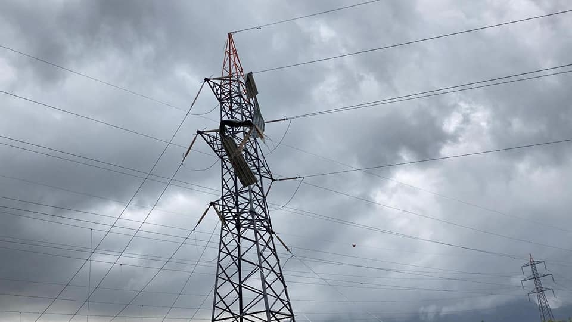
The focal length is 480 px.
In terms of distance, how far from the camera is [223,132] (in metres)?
33.1

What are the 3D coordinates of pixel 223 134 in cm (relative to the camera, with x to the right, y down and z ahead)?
(-431, -182, 3303)

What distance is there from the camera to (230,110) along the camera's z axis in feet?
119

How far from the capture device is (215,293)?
29203mm

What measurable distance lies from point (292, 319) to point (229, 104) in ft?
53.9

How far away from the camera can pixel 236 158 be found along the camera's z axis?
3303cm

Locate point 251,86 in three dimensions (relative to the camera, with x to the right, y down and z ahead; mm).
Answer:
(-2732, -5862, 37781)

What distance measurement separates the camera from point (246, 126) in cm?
3431

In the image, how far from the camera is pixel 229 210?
31.9 m

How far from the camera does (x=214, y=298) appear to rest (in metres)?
28.9

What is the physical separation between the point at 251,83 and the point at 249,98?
4.78ft

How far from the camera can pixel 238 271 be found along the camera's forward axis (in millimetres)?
29625

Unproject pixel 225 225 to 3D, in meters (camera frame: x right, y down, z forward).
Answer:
(-3.95, 4.23, 31.50)

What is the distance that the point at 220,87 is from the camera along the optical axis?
36688 millimetres
